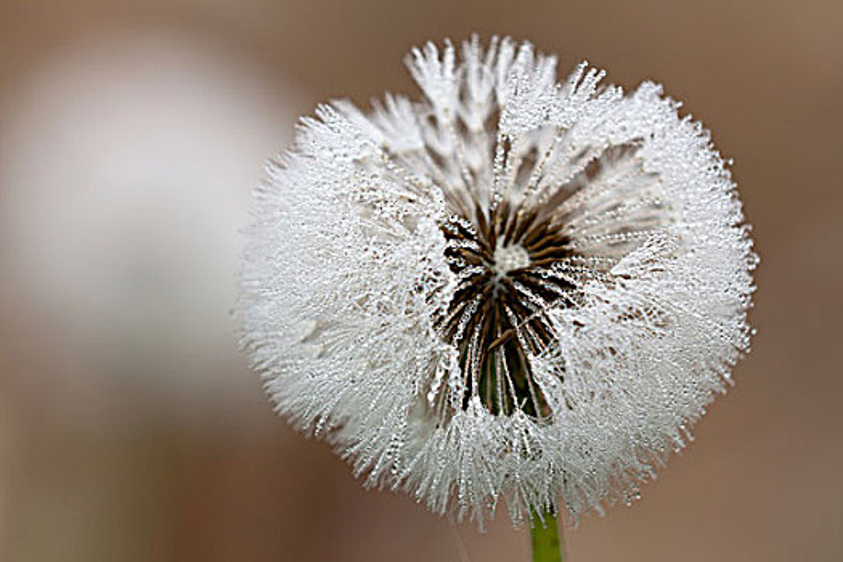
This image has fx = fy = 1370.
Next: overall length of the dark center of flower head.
about 0.017 m
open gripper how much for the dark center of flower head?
about 0.009 m
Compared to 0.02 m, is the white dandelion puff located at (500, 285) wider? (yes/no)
yes
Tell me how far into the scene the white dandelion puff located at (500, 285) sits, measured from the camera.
about 0.111 m
